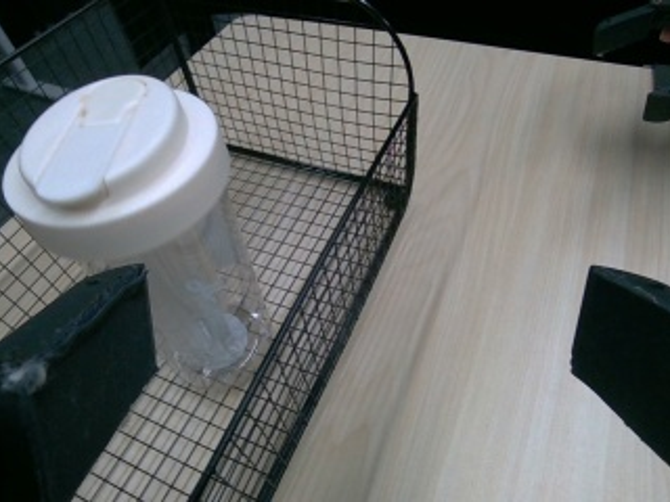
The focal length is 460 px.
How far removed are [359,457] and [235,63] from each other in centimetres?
47.5

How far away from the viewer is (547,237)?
1.168 ft

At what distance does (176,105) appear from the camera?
0.176 metres

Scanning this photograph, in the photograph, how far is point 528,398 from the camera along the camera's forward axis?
0.281 m

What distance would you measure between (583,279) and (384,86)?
29.1cm

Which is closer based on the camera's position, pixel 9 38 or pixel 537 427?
pixel 537 427

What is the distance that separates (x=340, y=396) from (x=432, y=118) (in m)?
0.298

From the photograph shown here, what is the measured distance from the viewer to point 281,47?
0.570 meters

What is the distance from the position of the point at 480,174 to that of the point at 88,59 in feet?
6.583

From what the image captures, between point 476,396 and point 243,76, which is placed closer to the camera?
point 476,396

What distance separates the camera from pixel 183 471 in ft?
0.866

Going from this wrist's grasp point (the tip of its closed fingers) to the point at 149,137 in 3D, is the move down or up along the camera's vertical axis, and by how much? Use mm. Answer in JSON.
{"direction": "up", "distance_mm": 49}

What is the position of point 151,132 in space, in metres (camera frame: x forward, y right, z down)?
(0.164, -0.067, -0.043)

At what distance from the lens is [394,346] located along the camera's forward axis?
307 millimetres

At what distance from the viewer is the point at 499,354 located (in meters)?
0.300

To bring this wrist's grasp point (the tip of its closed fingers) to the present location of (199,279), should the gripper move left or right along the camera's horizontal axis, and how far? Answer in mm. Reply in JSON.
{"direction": "left", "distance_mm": 66}

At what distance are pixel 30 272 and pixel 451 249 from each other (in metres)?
0.344

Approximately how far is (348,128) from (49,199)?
13.64 inches

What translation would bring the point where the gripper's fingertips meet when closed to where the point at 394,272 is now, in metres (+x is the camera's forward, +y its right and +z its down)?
(0.231, 0.038, 0.009)

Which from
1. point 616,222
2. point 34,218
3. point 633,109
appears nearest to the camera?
point 34,218

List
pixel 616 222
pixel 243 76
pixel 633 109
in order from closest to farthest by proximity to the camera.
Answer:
pixel 616 222 → pixel 633 109 → pixel 243 76

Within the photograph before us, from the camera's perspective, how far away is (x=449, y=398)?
0.283 metres

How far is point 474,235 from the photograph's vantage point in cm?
36.3

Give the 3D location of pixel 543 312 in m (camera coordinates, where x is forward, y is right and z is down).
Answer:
(0.316, 0.143, 0.043)

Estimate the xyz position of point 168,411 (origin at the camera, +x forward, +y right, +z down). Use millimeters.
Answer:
(288, -107, 103)

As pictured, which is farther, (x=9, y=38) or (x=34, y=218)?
(x=9, y=38)

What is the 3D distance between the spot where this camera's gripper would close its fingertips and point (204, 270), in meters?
0.107
